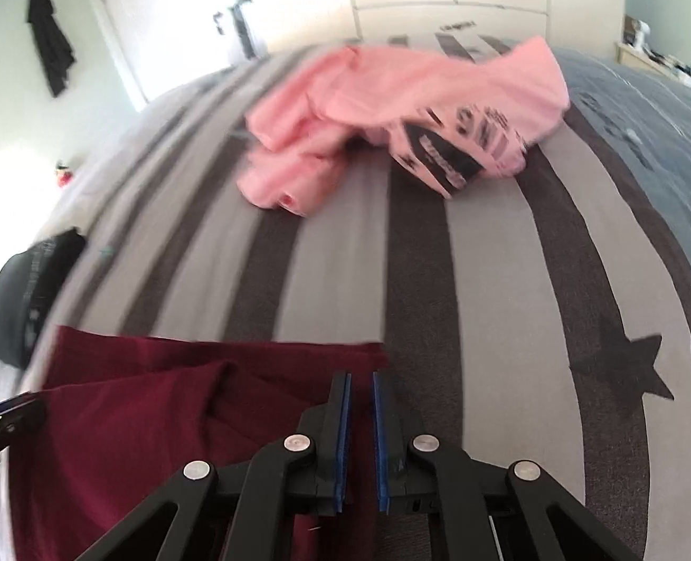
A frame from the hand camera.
Q1. Give me the depth of pixel column 349, row 95. Roughly is fine.
A1. 23 cm

Q2. Give me the depth of pixel column 587, row 293. Roughly is fine.
A2. 15 cm

Q3. Give me the depth of pixel column 210, row 298. Roughly is fine.
A3. 21 cm

Q4. Give me the depth of pixel column 224, row 494. Roughly is fine.
A4. 6 cm

Q5. Give me the depth of pixel column 534, row 75. Roughly is fine.
A5. 27 cm

Q6. Give me the depth of pixel column 336, row 532. Roughly is fine.
A6. 10 cm

Q7. Range to pixel column 305, row 530? Roughly is fine.
A7. 10 cm

Q8. In three-dimensional space, how far apart are pixel column 349, row 95 and pixel column 587, row 293? Roughly is fine.
A8. 22 cm

